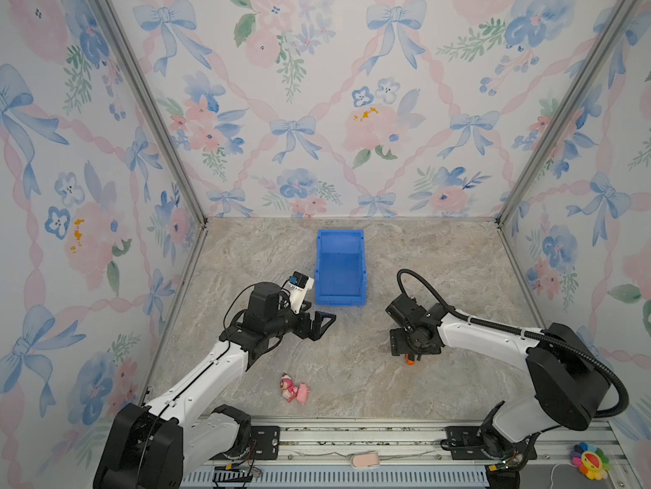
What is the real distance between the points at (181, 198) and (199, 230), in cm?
16.9
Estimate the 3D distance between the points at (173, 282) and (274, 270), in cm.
34.8
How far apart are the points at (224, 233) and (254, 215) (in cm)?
13.8
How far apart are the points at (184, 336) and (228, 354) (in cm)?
45.2
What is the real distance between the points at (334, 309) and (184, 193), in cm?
67.4
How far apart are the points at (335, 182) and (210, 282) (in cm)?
55.4
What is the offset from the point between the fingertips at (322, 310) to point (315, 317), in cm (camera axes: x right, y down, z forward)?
-1.3, 0.0, -9.1
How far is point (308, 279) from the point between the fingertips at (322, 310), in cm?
12.3
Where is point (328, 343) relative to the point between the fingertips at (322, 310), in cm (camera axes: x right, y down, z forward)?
1.3, 11.2, 9.3
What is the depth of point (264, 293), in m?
0.642
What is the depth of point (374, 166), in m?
1.085
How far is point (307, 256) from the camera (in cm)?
111.8
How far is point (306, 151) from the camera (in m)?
1.039
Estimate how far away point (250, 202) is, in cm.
120.5
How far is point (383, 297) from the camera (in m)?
1.012
